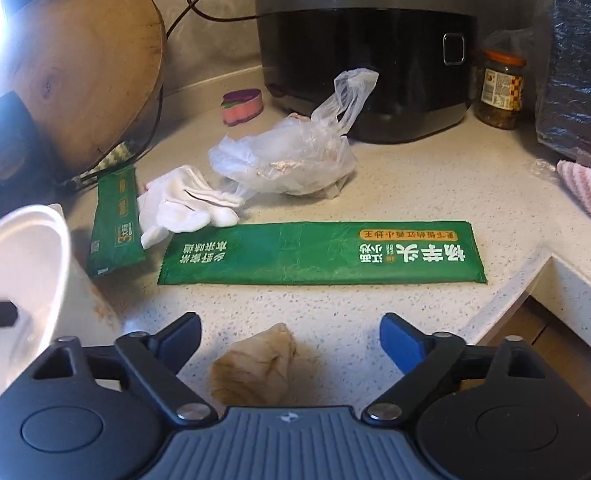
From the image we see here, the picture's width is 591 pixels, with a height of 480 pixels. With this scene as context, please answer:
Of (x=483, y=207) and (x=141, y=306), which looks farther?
(x=483, y=207)

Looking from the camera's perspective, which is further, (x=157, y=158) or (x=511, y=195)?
(x=157, y=158)

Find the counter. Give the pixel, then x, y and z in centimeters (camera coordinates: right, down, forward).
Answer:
(438, 190), at (14.2, -4.9, 29.7)

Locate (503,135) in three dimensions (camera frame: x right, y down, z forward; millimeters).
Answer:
(303, -151, 384)

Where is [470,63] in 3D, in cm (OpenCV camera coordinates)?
(23.4, -23.3, 33.7)

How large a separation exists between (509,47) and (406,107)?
29.0cm

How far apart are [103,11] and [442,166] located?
0.515 meters

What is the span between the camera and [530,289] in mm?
211

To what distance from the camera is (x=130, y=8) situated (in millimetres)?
337

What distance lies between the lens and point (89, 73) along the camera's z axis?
0.354 metres

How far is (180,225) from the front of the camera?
9.54 inches

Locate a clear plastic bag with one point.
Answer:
[286, 160]

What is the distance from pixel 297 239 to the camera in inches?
9.33

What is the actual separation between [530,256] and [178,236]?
299 millimetres

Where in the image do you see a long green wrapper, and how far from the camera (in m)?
[321,259], 0.225 m

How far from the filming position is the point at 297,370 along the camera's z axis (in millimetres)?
178

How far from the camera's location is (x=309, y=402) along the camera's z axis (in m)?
0.162

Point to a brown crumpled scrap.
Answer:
(253, 366)

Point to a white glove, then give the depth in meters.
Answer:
(186, 207), 0.253 meters

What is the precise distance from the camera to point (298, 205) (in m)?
0.301

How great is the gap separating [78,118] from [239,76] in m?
0.324

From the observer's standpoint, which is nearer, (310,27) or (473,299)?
(473,299)
